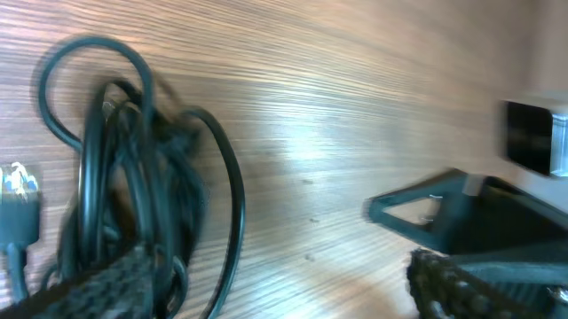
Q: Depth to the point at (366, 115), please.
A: 32.2cm
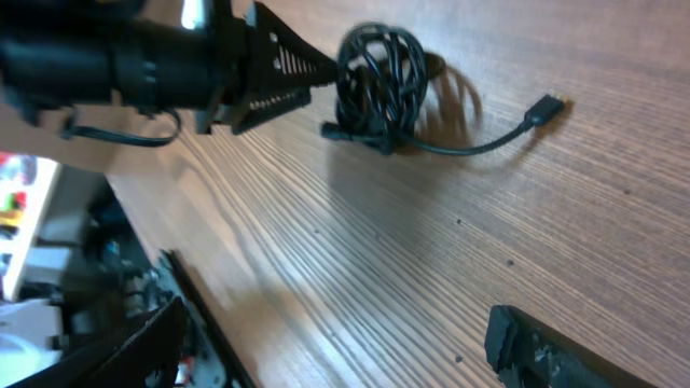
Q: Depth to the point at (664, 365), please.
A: 18.6cm
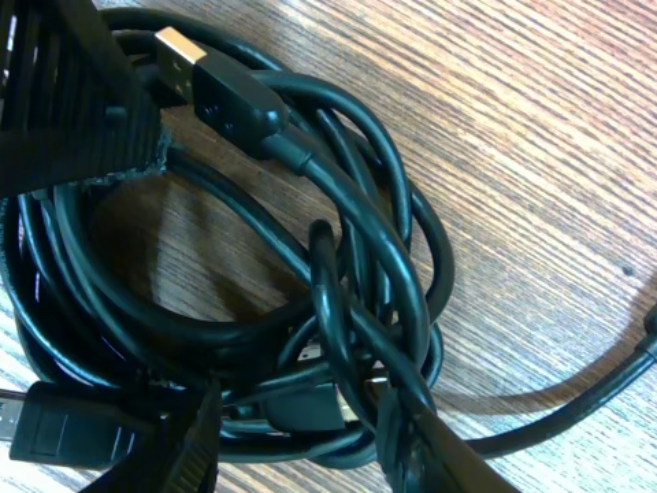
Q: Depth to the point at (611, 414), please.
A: 14.2cm
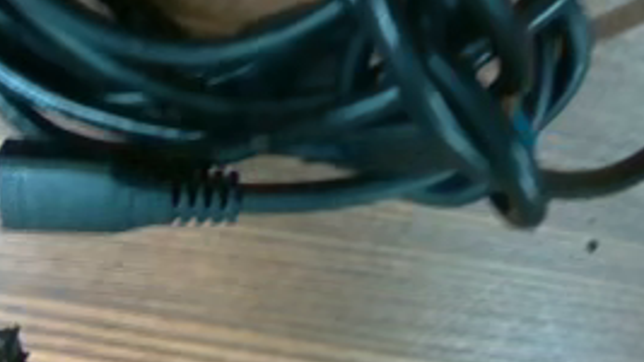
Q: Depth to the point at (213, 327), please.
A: 20.1cm
